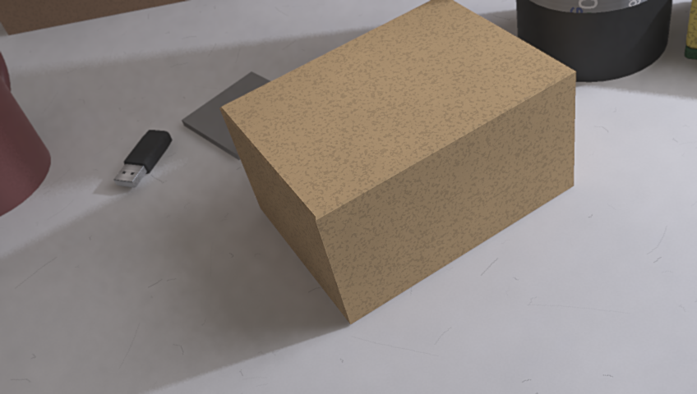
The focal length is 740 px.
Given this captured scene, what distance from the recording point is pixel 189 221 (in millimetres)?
355

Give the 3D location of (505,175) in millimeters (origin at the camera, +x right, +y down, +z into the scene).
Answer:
(62, -9, 291)

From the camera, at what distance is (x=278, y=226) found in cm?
33.0

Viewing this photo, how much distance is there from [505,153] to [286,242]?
10.8cm

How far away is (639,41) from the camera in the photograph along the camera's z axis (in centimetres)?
35.4

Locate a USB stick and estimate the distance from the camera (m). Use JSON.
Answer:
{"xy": [143, 158], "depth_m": 0.384}

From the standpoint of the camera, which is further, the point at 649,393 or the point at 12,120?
the point at 12,120

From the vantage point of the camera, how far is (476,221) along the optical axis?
0.298 metres

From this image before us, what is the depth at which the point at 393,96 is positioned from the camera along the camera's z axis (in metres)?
0.289

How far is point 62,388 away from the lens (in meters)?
0.299

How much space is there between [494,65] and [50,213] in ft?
0.779

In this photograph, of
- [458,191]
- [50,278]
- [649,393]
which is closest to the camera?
[649,393]

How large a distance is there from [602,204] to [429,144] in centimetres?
9.3

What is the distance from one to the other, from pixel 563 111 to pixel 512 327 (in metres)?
0.086

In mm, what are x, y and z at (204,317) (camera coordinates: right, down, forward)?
(-61, 51, 311)

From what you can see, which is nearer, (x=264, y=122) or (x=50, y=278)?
(x=264, y=122)

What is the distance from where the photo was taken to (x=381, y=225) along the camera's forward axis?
0.269 m

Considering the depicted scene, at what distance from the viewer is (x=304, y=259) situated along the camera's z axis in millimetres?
312
